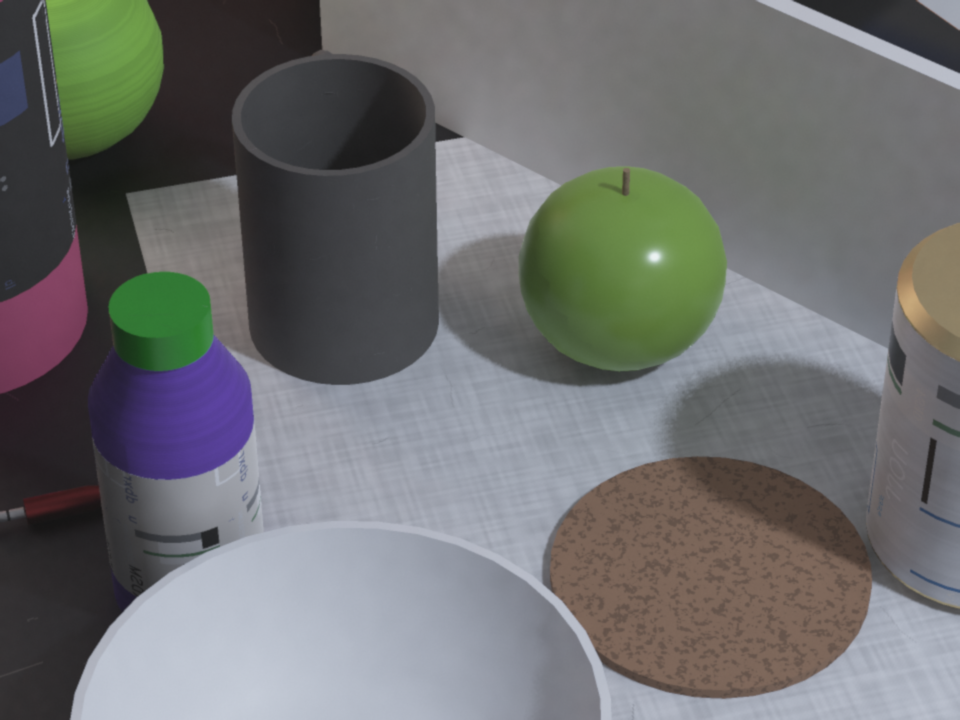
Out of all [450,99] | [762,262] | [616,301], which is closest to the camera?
[616,301]

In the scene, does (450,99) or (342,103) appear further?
(450,99)

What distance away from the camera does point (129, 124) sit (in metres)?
1.01

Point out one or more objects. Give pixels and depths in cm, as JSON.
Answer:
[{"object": "bottle", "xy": [170, 434], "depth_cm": 78.6}]

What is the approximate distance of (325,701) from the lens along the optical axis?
2.679 ft

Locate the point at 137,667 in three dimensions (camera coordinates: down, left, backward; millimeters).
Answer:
(92, 102, -789)

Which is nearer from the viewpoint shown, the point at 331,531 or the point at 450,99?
the point at 331,531

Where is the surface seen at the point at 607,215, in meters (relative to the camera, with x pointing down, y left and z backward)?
(-0.049, -0.043, -0.897)

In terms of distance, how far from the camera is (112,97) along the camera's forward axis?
0.99 m

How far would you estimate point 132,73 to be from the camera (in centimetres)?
99.3

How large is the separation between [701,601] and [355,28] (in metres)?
0.31

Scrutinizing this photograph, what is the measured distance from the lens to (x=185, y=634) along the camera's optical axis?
80.2cm

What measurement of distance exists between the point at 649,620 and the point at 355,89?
21.9 cm

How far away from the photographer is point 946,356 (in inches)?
30.91

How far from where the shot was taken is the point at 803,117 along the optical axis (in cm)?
91.1

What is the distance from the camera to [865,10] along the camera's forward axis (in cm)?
108.2

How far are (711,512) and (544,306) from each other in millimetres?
92

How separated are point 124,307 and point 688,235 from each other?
21.3 cm
